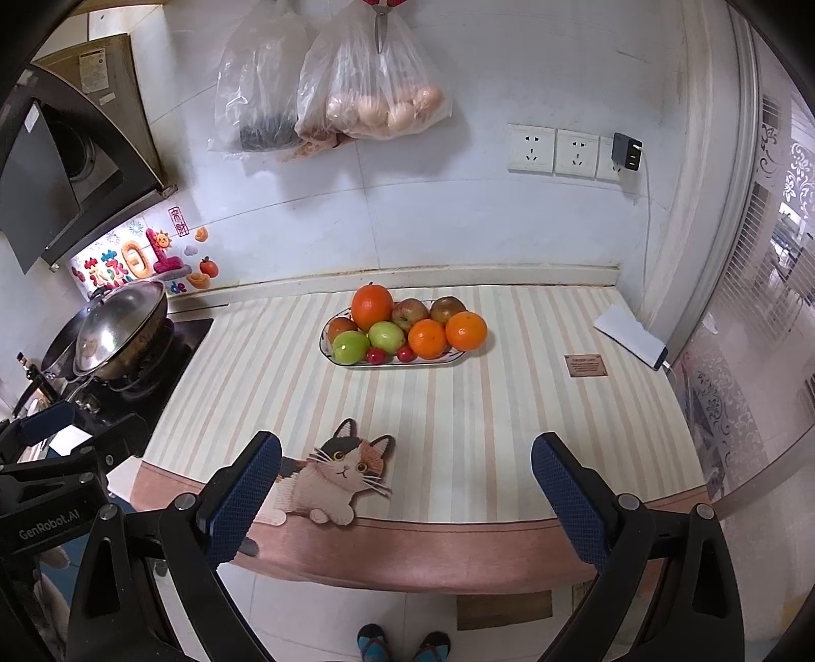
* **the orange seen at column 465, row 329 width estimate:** 0.06 metres.
